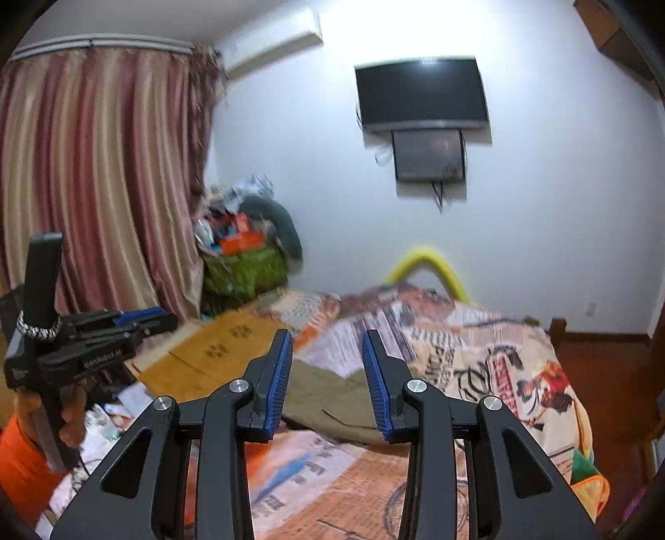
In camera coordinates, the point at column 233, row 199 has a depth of 1.75 meters.
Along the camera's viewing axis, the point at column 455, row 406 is 0.07 meters out.
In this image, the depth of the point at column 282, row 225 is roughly 1.71 meters.
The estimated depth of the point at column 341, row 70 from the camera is 1.26 meters.
